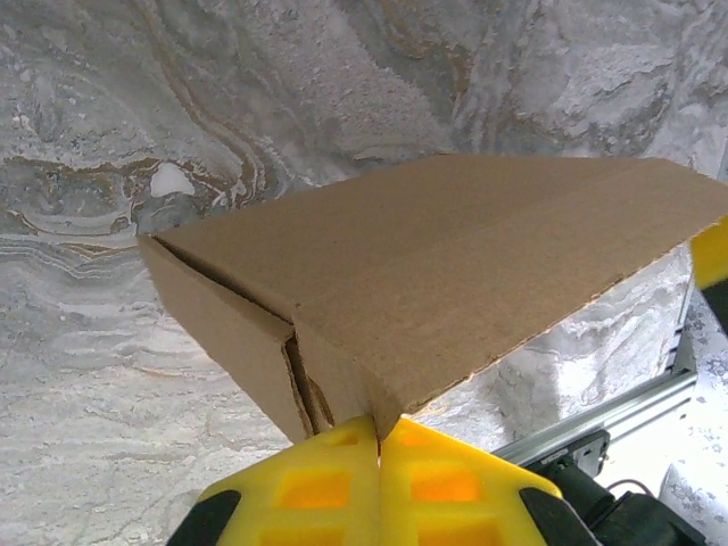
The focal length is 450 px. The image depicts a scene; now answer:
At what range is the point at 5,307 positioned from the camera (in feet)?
0.707

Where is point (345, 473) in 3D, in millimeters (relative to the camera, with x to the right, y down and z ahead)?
(-4, 31, 69)

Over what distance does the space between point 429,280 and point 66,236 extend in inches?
7.76

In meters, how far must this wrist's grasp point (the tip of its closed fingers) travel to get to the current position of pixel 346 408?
0.012

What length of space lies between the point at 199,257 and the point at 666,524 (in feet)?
1.606

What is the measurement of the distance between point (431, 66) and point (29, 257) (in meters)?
0.253

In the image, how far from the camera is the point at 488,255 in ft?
0.402

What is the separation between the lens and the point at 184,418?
11.00 inches

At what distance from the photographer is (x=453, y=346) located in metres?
0.090

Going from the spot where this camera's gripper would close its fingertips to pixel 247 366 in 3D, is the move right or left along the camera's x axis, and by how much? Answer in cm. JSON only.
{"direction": "left", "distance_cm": 4.1}

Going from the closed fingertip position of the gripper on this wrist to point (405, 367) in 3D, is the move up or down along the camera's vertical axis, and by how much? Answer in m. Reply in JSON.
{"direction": "up", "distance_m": 0.017}

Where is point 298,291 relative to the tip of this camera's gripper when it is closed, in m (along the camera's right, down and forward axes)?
(-0.020, -0.030, 0.025)

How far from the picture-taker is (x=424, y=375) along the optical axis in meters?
0.083

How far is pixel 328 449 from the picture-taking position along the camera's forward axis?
0.245 feet

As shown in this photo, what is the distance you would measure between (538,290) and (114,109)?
0.212 metres

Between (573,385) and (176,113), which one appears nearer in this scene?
(176,113)

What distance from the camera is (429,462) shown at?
0.070 meters

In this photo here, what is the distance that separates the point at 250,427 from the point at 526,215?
242mm

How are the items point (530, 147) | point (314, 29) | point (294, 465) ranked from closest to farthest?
point (294, 465), point (314, 29), point (530, 147)

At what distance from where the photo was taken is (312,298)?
0.371 feet

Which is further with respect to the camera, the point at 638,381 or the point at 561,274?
the point at 638,381

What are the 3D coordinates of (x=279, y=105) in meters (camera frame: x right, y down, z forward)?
(-0.051, -0.095, 0.250)

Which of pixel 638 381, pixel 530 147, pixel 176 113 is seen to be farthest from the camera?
pixel 638 381

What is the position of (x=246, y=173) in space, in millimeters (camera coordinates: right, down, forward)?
(-70, -57, 253)

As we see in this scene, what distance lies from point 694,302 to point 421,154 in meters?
0.572

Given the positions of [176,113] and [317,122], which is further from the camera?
[317,122]

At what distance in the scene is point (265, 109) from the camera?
0.810 feet
